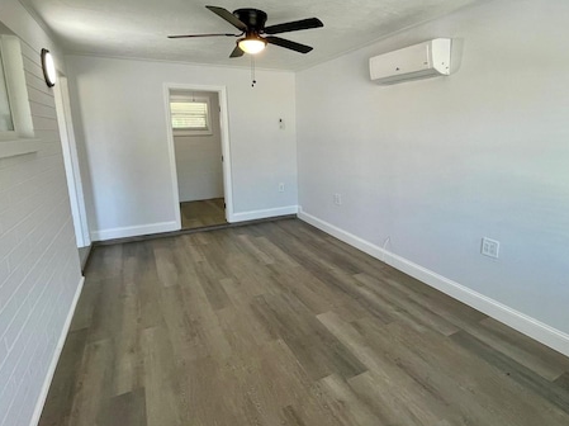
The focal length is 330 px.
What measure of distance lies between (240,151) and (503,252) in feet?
11.7

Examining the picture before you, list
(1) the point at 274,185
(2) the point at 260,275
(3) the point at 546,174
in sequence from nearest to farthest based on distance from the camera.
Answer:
(3) the point at 546,174
(2) the point at 260,275
(1) the point at 274,185

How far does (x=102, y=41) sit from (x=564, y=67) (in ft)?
12.3

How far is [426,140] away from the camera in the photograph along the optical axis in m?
2.65

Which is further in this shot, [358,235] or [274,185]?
[274,185]

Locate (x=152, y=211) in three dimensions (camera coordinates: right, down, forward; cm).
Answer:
(-170, -5, 456)

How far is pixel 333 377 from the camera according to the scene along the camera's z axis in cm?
191

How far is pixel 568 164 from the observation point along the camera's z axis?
1.73 m

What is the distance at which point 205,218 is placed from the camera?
526 centimetres

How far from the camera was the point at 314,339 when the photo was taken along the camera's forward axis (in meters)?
2.25

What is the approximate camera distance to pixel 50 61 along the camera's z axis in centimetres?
271

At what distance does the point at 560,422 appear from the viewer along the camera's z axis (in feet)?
4.93

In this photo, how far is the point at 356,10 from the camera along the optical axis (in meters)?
2.27

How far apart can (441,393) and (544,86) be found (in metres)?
1.86

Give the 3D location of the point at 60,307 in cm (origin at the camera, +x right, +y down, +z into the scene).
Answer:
(-149, 62, 244)

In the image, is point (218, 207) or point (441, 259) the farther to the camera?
point (218, 207)

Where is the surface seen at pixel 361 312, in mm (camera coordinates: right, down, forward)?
(610, 755, 2520)

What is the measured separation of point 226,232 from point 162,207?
0.90 metres

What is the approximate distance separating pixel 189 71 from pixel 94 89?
109cm

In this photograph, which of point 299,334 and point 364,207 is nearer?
point 299,334

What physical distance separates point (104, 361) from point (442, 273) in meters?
2.52

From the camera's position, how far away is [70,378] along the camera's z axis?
6.80 feet

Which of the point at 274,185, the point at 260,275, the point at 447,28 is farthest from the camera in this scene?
the point at 274,185
